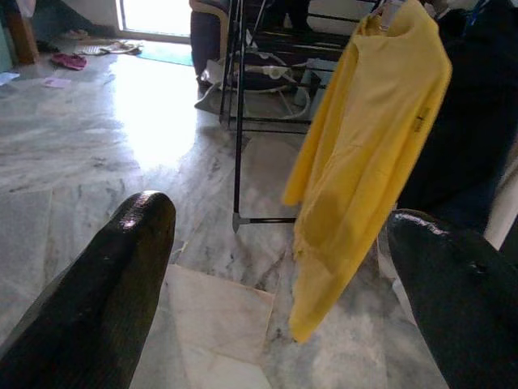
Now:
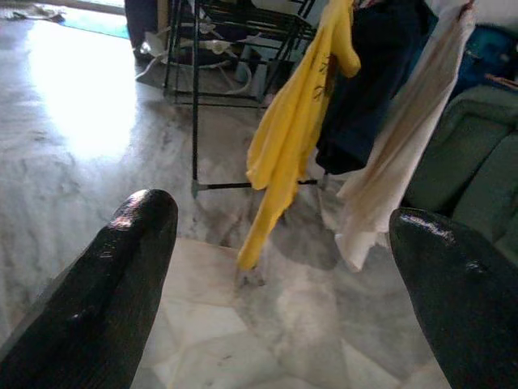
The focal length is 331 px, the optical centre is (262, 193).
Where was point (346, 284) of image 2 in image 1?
[400, 350]
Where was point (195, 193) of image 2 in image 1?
[236, 226]
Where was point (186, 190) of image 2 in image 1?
[227, 222]
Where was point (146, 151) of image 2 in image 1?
[193, 178]
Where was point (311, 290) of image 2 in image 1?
[355, 354]
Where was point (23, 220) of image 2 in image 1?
[66, 247]
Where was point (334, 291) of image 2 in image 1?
[385, 358]
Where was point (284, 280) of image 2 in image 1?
[323, 338]
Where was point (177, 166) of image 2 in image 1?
[222, 196]
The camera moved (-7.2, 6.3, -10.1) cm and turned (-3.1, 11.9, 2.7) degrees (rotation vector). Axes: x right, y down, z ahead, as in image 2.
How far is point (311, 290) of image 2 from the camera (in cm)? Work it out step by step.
In image 1: (355, 354)
Lens distortion: small
Corrected for the turn = (355, 354) rotated by (3.1, -11.9, -2.7) degrees = (289, 324)
Parallax in y = 324 - 290 = 34 px
Pixels from centre = 324 - 193 = 131 px
Depth = (focal length * move down - pixels from centre * move ahead) / parallax = (331 * 6.3 - 131 * (-10.1)) / 34 = (2085.3 - (-1323.1)) / 34 = 3408.4 / 34 = 100.2 cm
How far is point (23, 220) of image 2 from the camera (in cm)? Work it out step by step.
In image 1: (66, 247)
Lens distortion: small
Corrected for the turn = (66, 247) rotated by (3.1, -11.9, -2.7) degrees = (-36, 248)
Parallax in x = -36 - 23 = -59 px
Pixels from centre = -36 - 262 = -298 px
Depth = (focal length * move right - pixels from centre * move ahead) / parallax = (331 * (-7.2) - (-298) * (-10.1)) / (-59) = (-2383.2 - 3009.8) / (-59) = -5393 / (-59) = 91.4 cm
